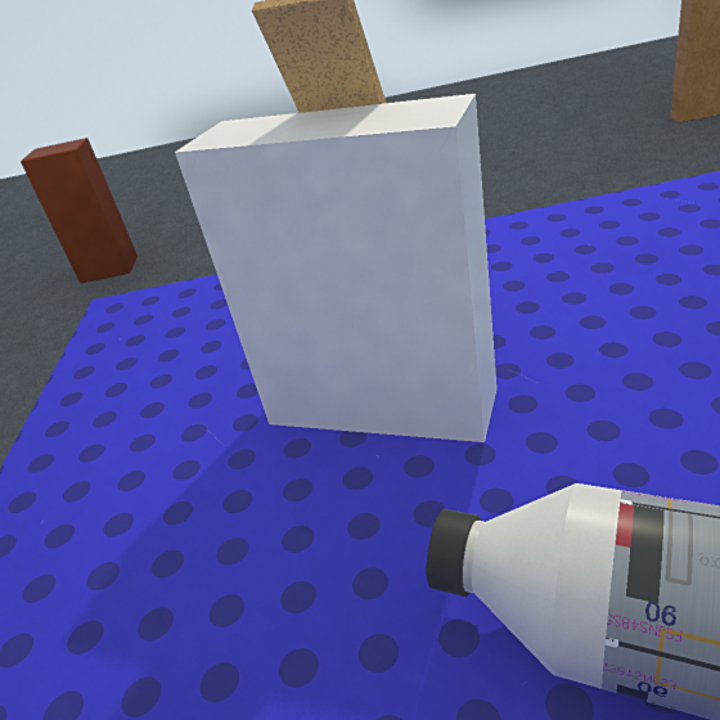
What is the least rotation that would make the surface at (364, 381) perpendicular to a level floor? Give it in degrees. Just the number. 0
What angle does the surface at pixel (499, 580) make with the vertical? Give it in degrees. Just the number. 30
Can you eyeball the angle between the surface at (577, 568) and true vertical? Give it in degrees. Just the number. 60
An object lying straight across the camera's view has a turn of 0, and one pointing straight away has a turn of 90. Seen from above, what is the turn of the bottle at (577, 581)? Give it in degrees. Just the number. 23
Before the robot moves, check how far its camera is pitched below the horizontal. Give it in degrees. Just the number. 34
